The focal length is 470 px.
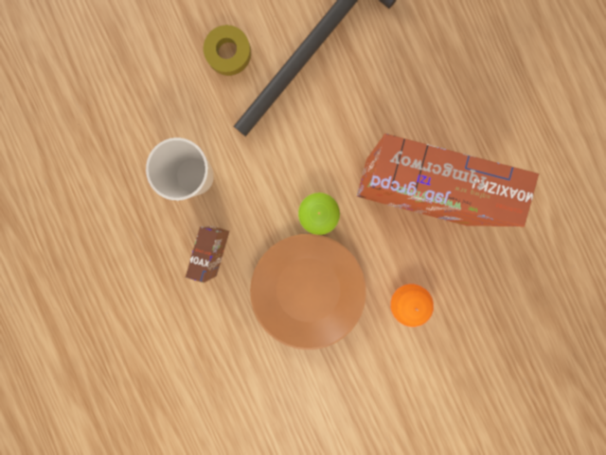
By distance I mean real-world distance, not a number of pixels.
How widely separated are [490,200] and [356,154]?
25.6 cm

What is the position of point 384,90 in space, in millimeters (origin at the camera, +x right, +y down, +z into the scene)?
(125, -208, 718)

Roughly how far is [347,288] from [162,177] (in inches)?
12.50

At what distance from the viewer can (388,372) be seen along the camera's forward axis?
0.72 m

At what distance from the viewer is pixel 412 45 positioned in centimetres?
71.6

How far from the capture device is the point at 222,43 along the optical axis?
722 millimetres

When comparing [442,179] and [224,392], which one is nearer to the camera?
[442,179]

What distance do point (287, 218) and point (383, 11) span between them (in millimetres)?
346

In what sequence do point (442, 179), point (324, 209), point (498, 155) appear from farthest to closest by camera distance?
point (498, 155) > point (324, 209) > point (442, 179)

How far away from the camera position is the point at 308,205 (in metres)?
0.67

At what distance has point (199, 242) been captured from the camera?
0.65 metres

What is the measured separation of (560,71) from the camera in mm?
708

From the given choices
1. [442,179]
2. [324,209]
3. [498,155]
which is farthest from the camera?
[498,155]

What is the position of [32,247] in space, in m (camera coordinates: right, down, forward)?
(-0.424, 0.032, 0.739)

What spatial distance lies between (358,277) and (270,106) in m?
0.29

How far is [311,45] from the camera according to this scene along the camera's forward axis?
2.283ft

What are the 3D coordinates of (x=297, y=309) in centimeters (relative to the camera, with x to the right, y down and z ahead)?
(-0.8, 12.5, 72.1)

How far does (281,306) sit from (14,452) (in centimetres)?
48.2

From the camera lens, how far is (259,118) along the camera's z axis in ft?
2.33

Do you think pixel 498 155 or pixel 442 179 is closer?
pixel 442 179

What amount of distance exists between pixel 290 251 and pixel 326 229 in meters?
0.07

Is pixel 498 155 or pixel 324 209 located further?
pixel 498 155

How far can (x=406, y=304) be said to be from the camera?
2.180 ft
